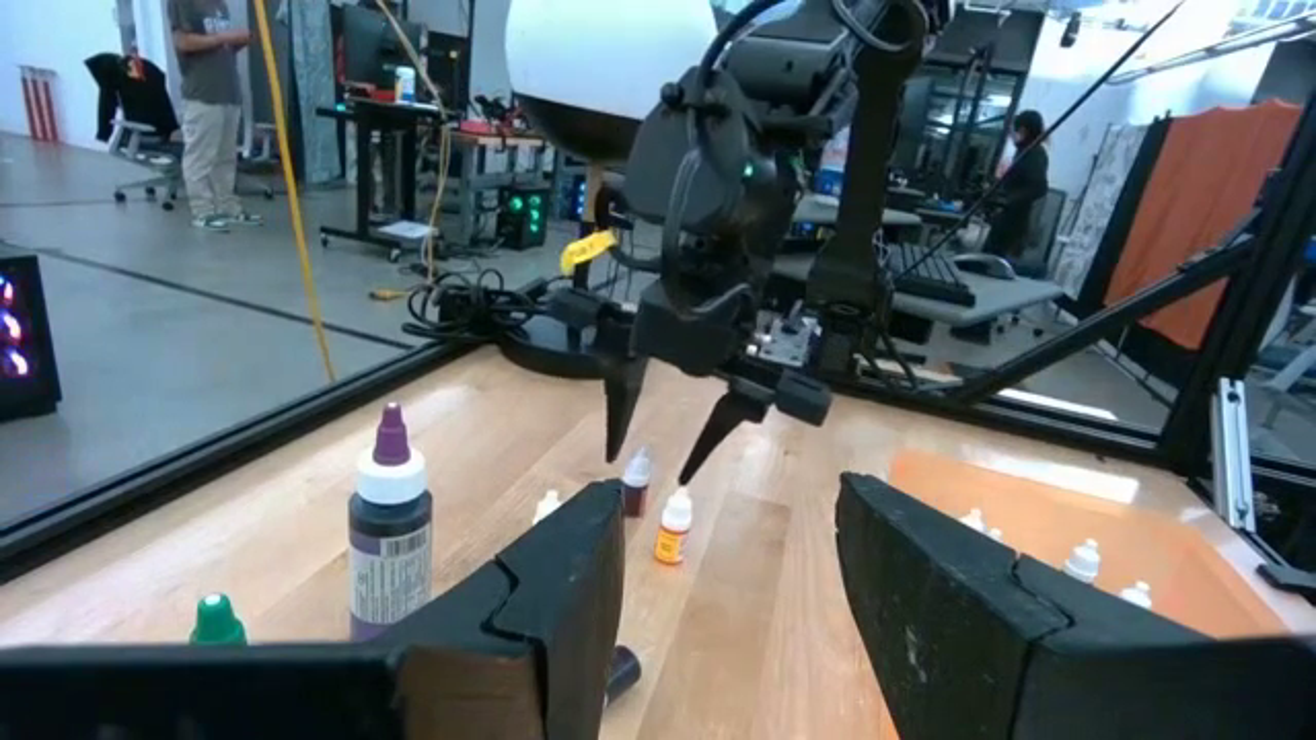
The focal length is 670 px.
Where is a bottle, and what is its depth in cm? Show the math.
Pixel: (391, 506)
Edge pixels: (350, 522), (430, 522)
Apparent span = 430 - 350 = 80 px
Real span ≈ 3.2 cm
Distance from the camera = focal length × real span / apparent span = 670 × 3.2 / 80 = 26.8 cm
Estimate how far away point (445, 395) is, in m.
0.58
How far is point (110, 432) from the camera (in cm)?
199.8
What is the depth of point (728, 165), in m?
0.31
